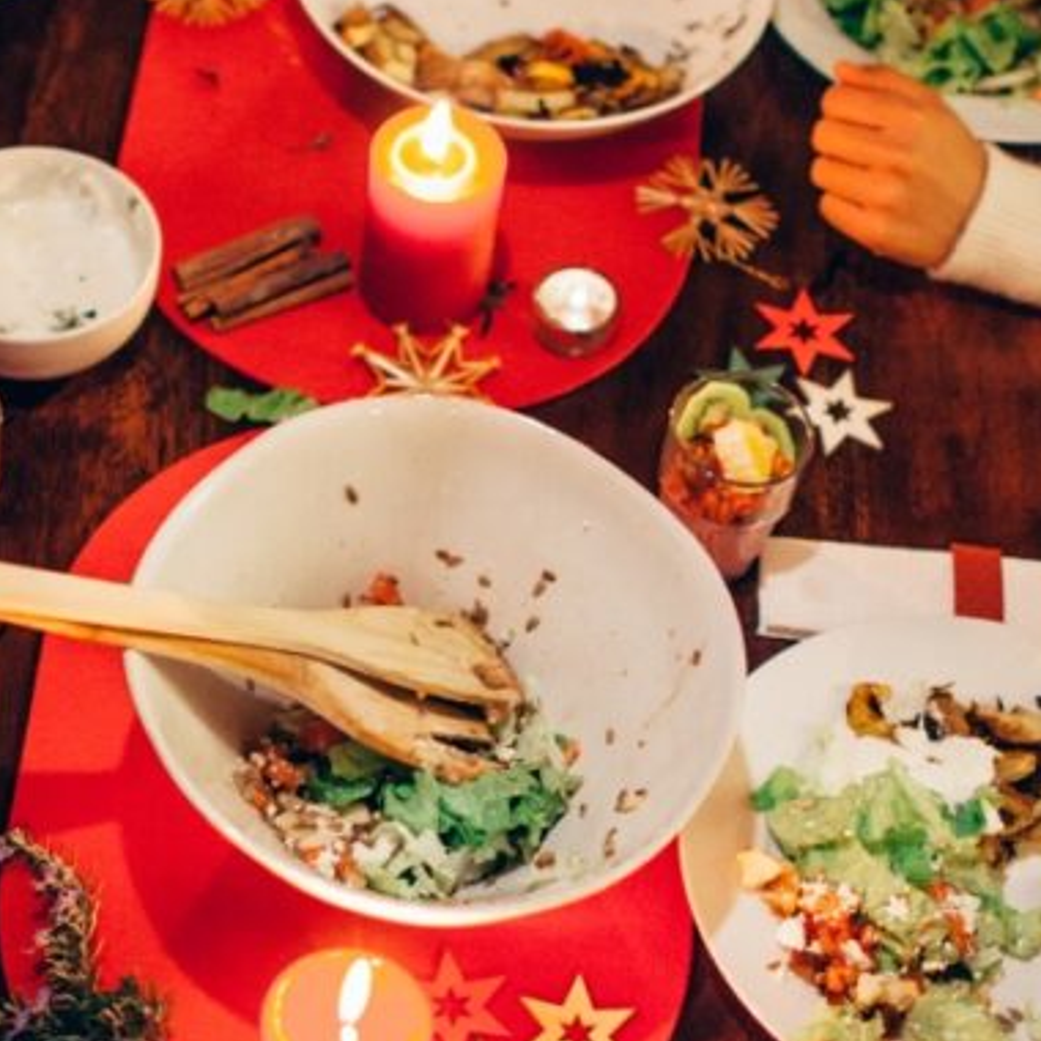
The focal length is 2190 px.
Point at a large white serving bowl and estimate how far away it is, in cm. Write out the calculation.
Pixel: (464, 549)
Edge pixels: (168, 521), (741, 719)
Size in pixels = sqrt((741 - 168)**2 + (719 - 521)**2) = 606 px
Real size ~ 28.2 cm
Distance = focal length * real size / size in pixels = 2190 * 28.2 / 606 = 101.9 cm
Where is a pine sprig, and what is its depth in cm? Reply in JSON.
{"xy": [69, 1014], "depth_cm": 95.1}
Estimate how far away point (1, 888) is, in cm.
100.4
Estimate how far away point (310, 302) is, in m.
1.200
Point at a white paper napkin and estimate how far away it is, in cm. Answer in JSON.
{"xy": [930, 590], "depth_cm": 112.6}
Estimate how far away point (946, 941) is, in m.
1.012
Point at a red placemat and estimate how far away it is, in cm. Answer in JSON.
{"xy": [275, 924], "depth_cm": 101.6}
